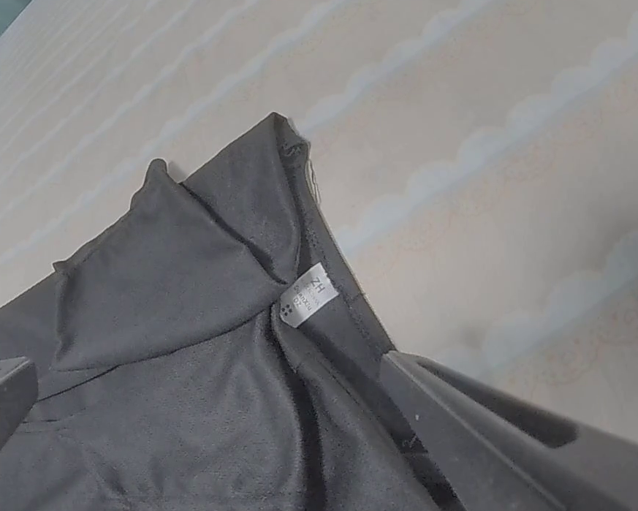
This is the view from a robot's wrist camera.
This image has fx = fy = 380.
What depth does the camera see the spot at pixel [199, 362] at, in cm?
From the lens, the spot at pixel [199, 362] is about 19.1cm away.

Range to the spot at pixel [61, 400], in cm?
In this image, the depth of the spot at pixel [61, 400] is roughly 22.1cm.

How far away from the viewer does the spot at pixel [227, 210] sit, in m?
In this image, the depth of the spot at pixel [227, 210] is roughly 0.210m.

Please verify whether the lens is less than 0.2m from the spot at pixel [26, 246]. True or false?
false

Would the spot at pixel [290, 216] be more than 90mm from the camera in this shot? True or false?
true

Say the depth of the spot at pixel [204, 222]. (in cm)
The spot at pixel [204, 222] is at a depth of 20.9cm.

